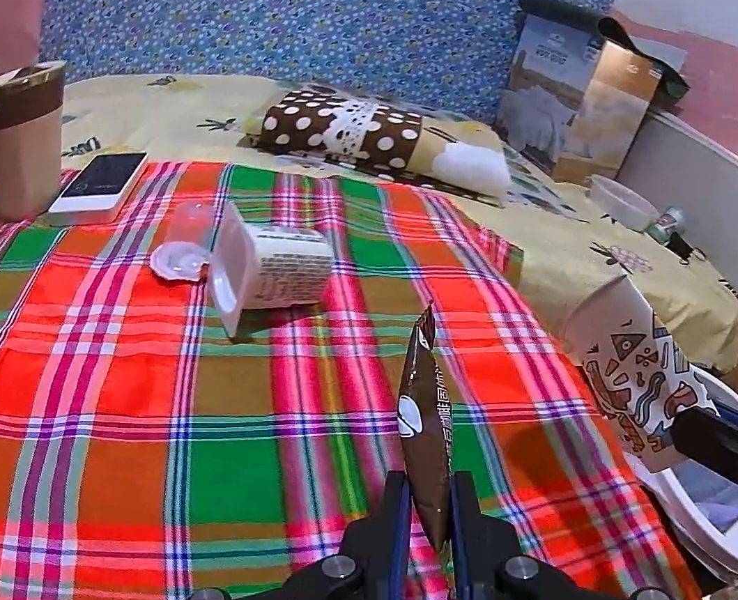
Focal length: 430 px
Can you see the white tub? Yes
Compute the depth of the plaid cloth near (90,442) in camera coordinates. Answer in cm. 16 cm or so.
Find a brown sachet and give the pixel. (424,427)
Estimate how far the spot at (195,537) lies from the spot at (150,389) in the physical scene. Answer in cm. 8 cm or so.
